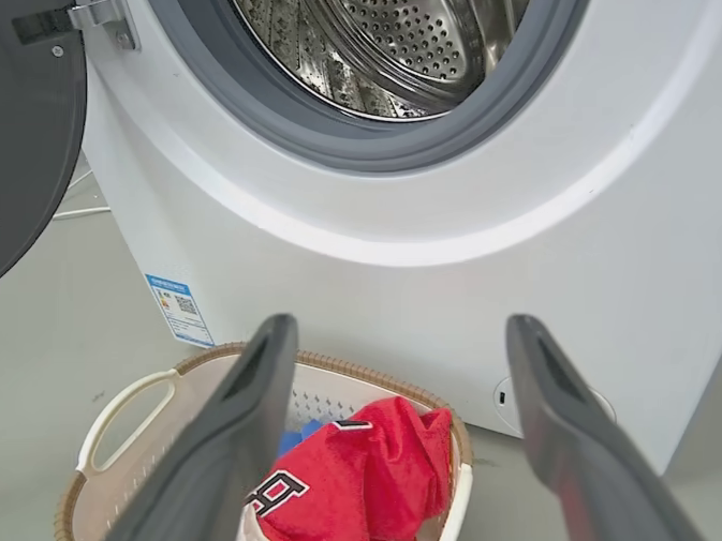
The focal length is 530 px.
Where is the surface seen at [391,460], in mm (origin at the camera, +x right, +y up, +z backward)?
(24, -156, -427)

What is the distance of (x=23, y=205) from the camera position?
465 mm

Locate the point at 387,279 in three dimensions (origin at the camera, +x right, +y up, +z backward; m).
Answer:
(0.024, -0.008, -0.482)

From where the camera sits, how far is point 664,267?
1.173 feet

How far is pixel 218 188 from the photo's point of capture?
0.521 meters

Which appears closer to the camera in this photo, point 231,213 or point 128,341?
point 231,213

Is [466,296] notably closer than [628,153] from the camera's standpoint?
No

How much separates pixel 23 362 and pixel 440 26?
0.764m

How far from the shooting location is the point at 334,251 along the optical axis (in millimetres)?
494

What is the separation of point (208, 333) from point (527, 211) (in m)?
0.448

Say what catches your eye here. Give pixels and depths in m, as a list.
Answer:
- steel drum (397, 16): 0.737 m
- door (21, 135): 0.442 m

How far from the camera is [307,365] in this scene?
1.659 feet

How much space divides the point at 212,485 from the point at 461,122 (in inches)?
13.66

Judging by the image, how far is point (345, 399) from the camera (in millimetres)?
509

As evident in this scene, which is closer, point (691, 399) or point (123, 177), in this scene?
point (691, 399)

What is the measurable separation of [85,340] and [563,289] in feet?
2.339

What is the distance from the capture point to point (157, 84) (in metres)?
0.493

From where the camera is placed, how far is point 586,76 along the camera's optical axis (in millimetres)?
329
